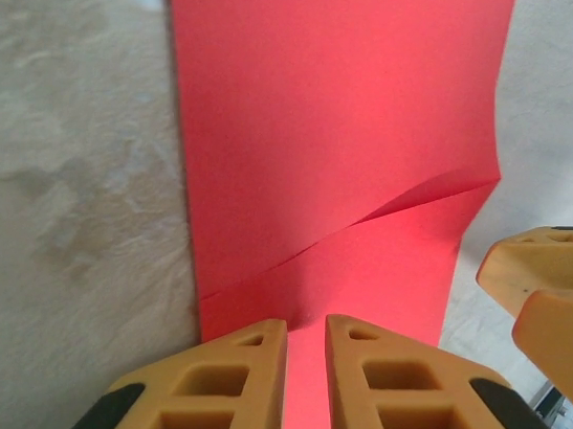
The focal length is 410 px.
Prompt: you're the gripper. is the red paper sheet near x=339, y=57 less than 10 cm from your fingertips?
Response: Yes.

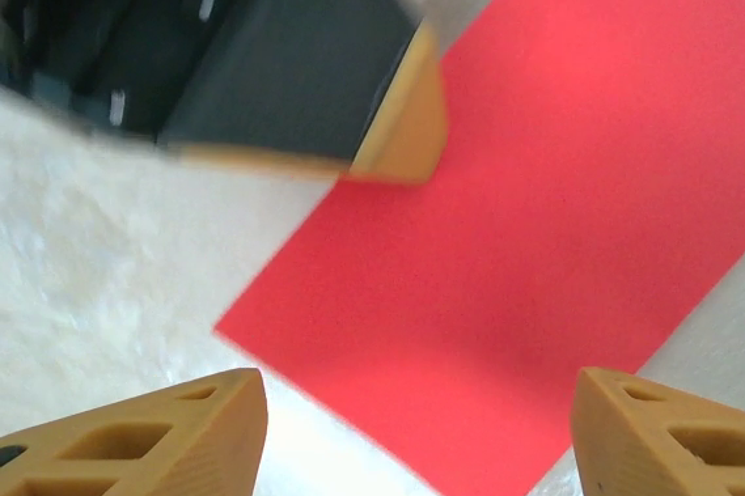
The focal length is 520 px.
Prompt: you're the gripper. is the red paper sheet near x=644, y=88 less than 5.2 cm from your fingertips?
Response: No.

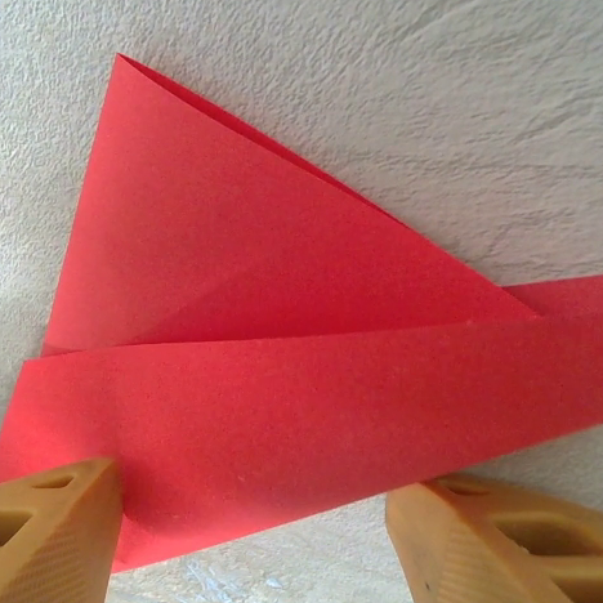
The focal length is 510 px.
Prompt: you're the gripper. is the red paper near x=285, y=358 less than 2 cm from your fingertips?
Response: No.

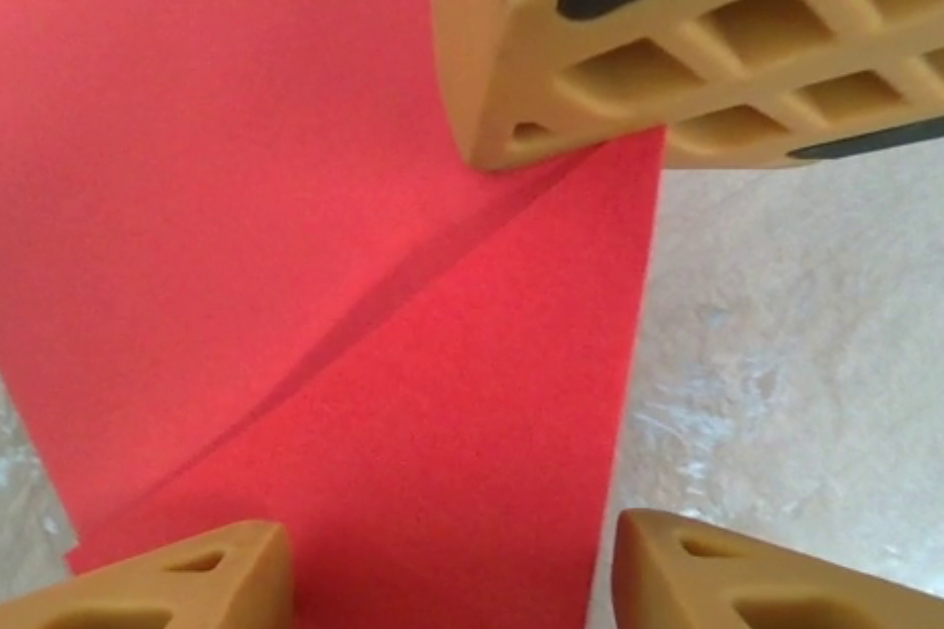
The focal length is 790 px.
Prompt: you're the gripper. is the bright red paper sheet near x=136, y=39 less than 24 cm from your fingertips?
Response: Yes.

